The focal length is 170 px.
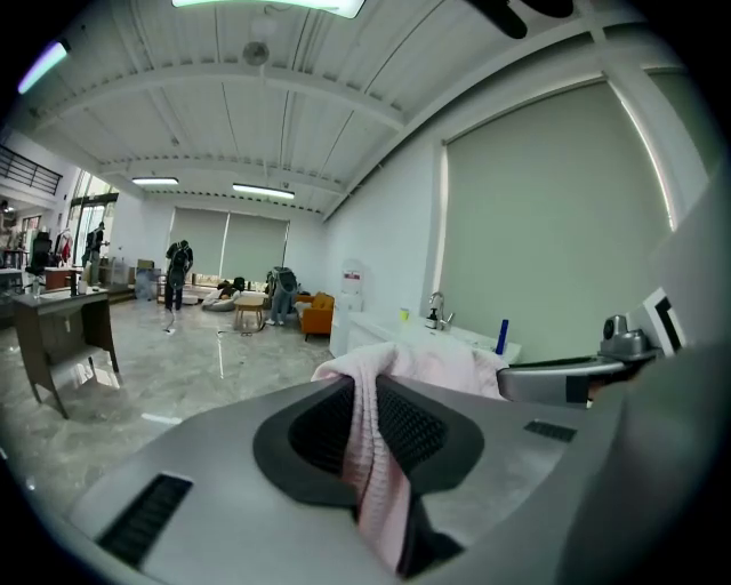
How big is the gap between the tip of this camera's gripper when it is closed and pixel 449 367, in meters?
0.063

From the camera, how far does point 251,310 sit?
2.699 meters

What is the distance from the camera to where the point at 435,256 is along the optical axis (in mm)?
1397

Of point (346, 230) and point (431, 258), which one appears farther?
point (346, 230)

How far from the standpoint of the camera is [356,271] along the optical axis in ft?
7.333

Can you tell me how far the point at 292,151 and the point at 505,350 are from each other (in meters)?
3.352

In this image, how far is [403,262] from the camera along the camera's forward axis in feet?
5.327

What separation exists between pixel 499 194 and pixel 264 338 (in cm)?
322.2

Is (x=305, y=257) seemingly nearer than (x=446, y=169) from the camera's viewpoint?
No

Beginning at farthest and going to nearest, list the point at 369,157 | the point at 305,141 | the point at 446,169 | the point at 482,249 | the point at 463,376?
the point at 369,157 → the point at 305,141 → the point at 446,169 → the point at 482,249 → the point at 463,376

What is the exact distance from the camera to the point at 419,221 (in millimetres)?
1452

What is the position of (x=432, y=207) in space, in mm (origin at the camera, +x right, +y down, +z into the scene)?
(569, -737, 1334)

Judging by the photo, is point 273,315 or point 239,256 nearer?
point 273,315

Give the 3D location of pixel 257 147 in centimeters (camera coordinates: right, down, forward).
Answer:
(-164.8, -221.9, 190.2)

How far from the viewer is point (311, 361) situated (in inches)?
78.99

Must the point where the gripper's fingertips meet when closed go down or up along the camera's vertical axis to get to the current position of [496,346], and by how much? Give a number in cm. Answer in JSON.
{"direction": "down", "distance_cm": 22.8}

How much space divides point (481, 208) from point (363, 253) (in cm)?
162.6

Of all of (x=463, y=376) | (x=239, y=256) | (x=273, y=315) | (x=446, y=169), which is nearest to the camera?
(x=463, y=376)

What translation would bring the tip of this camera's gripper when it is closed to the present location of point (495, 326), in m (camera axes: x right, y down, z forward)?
(0.834, 0.162, 0.851)

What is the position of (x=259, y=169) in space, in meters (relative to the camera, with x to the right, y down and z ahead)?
(-1.876, -2.195, 2.385)

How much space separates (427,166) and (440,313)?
1364 mm

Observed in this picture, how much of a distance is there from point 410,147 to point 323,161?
1505 millimetres

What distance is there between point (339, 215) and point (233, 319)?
3230mm

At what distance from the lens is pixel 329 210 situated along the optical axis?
4072 millimetres

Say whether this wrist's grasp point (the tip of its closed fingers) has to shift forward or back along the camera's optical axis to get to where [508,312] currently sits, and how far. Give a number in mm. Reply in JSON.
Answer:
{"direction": "forward", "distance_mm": 779}

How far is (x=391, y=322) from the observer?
1.266 meters

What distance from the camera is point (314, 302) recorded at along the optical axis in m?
3.690
